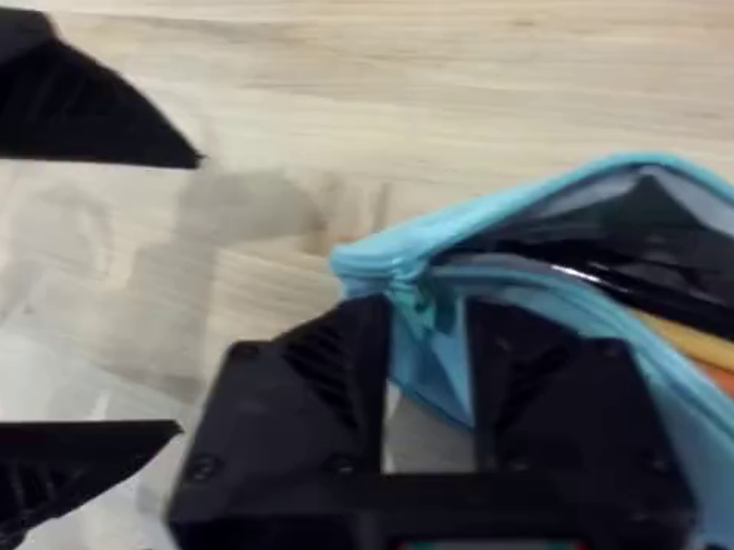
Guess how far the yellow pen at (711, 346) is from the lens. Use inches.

It's roughly 7.8 inches from the lens.

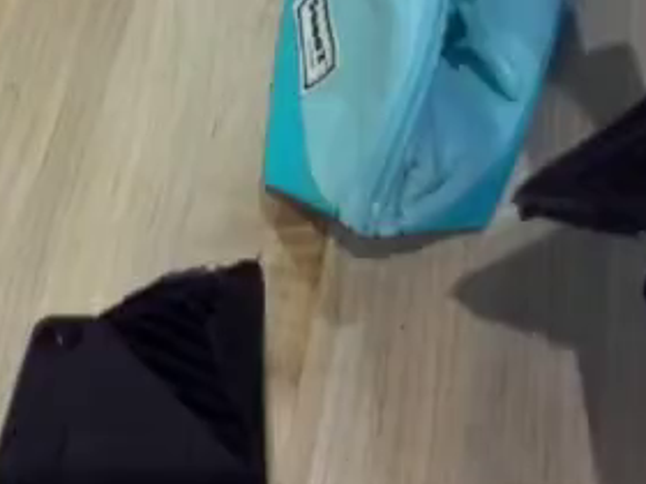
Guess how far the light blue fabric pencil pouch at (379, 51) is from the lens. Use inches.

It's roughly 8.8 inches from the lens.

